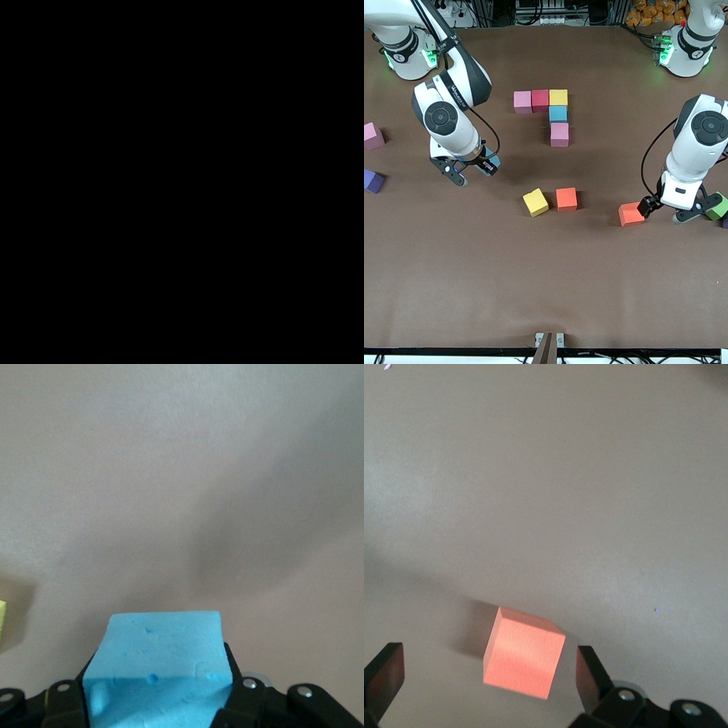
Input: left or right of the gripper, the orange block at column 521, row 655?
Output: right
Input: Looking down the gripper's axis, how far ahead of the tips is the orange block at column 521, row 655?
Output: Around 9.3 centimeters to go.
